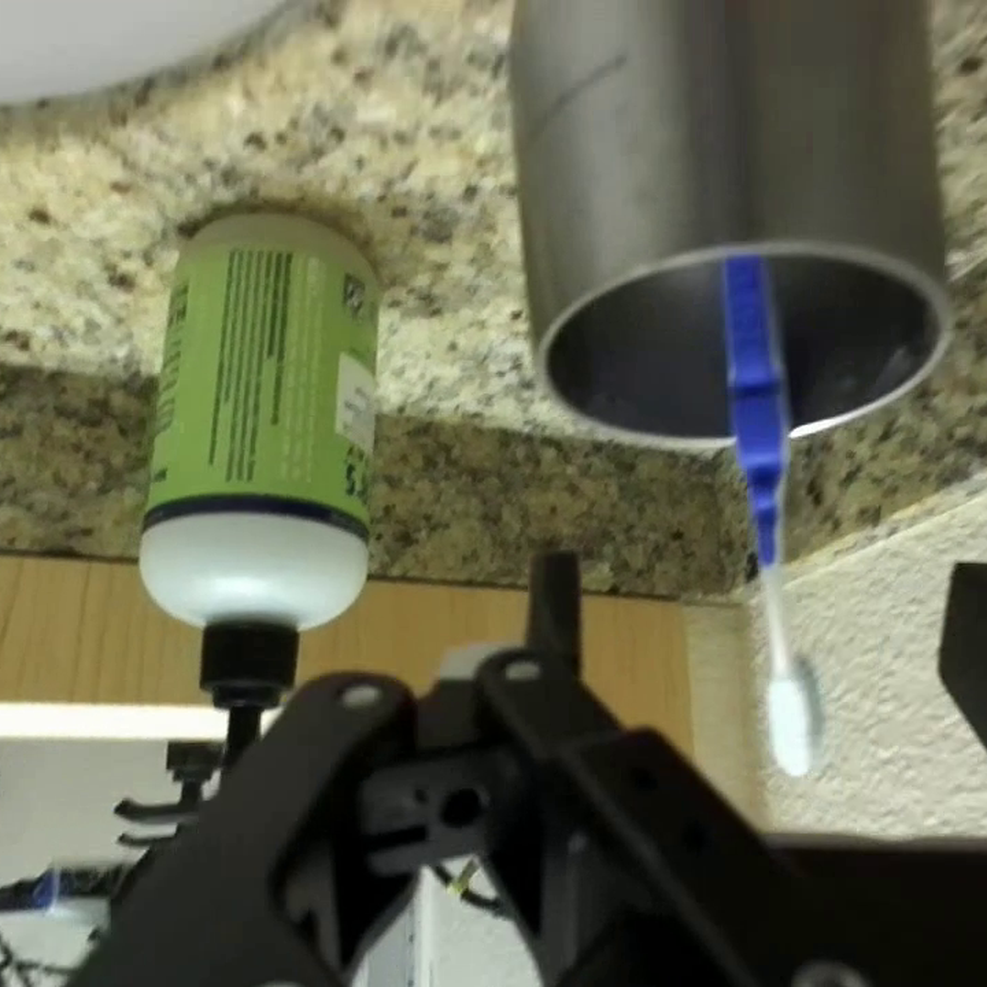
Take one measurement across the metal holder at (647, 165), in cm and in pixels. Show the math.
Actual span ~ 7.8 cm
Opposite edges: (521, 228), (942, 198)
Span in pixels = sqrt((942 - 521)**2 + (228 - 198)**2) = 422 px
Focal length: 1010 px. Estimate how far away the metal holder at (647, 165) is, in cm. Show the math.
Depth = focal length * actual span / span in pixels = 1010 * 7.8 / 422 = 18.7 cm
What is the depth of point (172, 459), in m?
0.288
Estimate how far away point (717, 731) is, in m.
0.477
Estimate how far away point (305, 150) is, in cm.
29.1
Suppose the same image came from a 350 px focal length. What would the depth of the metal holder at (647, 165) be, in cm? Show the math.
Depth = focal length * actual span / span in pixels = 350 * 7.8 / 422 = 6.5 cm
